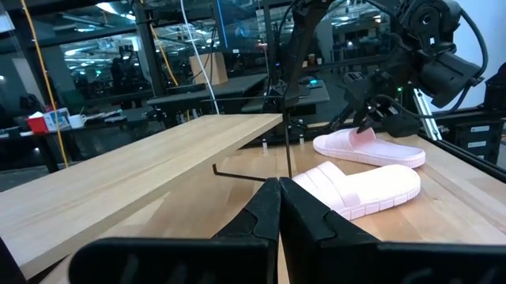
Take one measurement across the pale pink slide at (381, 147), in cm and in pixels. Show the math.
True size: about 23.7 cm
Endpoints: (318, 136), (424, 156)
Size in pixels = sqrt((424 - 318)^2 + (156 - 136)^2) = 108 px
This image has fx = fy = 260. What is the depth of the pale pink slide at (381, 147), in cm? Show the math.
Distance from the camera = focal length * true size / size in pixels = 260 * 23.7 / 108 = 57.1 cm
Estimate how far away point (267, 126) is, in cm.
42.6
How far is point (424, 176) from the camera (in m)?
0.47
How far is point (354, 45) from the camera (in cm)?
277.5
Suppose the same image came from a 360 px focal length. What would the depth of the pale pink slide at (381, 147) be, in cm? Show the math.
Distance from the camera = focal length * true size / size in pixels = 360 * 23.7 / 108 = 79.0 cm
